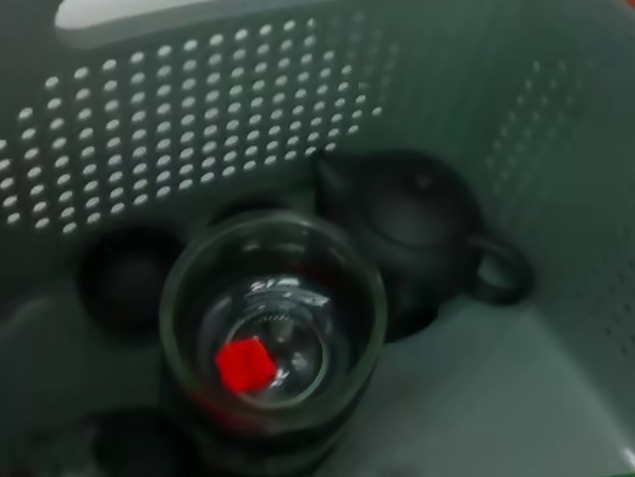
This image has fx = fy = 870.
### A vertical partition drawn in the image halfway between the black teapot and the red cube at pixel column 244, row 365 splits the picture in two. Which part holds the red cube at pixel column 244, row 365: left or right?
left

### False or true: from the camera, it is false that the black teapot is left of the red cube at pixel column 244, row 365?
true

